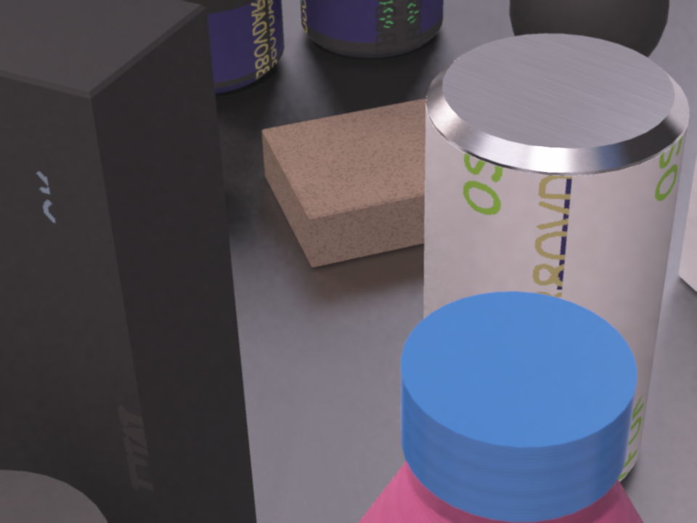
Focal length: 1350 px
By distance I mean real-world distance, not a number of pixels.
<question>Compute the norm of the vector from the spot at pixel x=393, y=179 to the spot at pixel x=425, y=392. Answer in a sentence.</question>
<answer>The Euclidean distance from the spot at pixel x=393, y=179 to the spot at pixel x=425, y=392 measures 32.3 cm.</answer>
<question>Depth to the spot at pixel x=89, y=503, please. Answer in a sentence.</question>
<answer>The camera sees the spot at pixel x=89, y=503 at a depth of 27.4 cm.</answer>
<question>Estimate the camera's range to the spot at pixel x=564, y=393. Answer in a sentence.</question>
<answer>Judging by eye, the spot at pixel x=564, y=393 is 16.7 cm from the camera.</answer>
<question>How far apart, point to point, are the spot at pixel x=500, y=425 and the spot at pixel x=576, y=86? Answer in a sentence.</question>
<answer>A string stretched from the spot at pixel x=500, y=425 to the spot at pixel x=576, y=86 would measure 19.1 cm.</answer>
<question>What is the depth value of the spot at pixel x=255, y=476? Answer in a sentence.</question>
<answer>The image puts the spot at pixel x=255, y=476 at a depth of 40.2 cm.</answer>
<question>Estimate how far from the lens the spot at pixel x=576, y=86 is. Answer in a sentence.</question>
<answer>The camera sees the spot at pixel x=576, y=86 at a depth of 33.9 cm.</answer>
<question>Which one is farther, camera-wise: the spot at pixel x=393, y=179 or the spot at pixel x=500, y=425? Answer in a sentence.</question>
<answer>Of the spot at pixel x=393, y=179 and the spot at pixel x=500, y=425, the one with the larger depth is the spot at pixel x=393, y=179.</answer>
